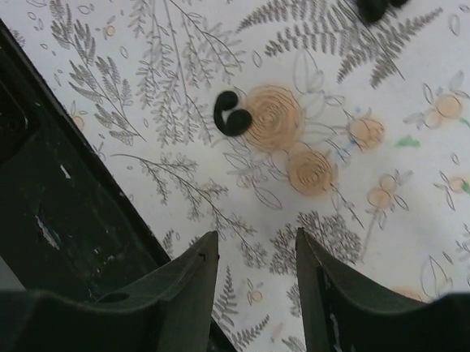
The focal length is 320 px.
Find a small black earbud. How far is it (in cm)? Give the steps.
Location: (240, 119)
Edges: (217, 97), (242, 133)
Size in the image = √((242 - 217)² + (133 - 97)²) = 44 px
Physical size ≈ 2.6 cm
Depth = focal length · physical size / size in the image = 320 · 2.6 / 44 = 18.9 cm
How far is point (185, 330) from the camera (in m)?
0.080
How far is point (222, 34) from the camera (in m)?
0.191
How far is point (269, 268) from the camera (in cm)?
21.0
